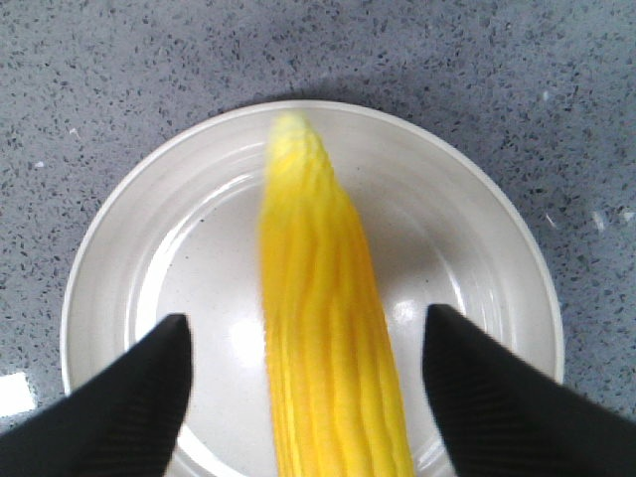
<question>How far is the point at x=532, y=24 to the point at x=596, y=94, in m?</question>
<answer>0.040 m</answer>
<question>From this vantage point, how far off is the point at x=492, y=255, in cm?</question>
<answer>19.7 cm</answer>
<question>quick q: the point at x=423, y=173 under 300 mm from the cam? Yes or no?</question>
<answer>yes</answer>
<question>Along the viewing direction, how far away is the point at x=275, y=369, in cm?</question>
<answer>17.5 cm</answer>
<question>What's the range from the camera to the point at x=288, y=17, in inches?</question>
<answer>8.5 in</answer>
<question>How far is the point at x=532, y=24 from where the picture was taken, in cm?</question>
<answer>21.0 cm</answer>
